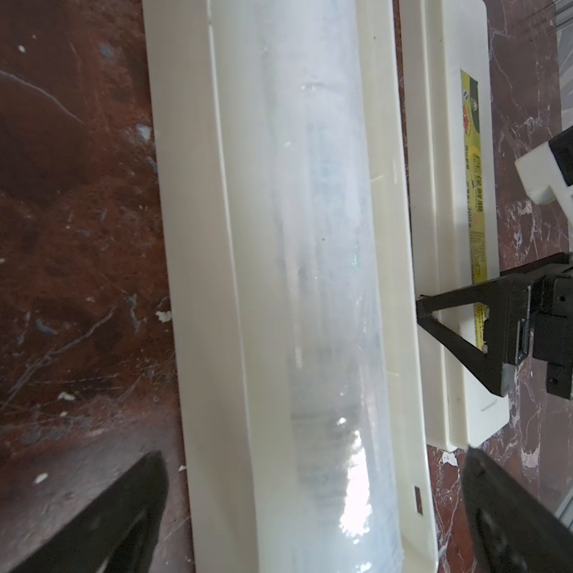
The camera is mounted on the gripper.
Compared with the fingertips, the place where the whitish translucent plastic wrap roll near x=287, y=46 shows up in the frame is higher.
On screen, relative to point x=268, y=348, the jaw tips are lower.
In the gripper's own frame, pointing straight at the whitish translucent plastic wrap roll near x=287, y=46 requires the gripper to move up.
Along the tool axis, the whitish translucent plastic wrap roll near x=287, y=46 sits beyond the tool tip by 0.073 metres.
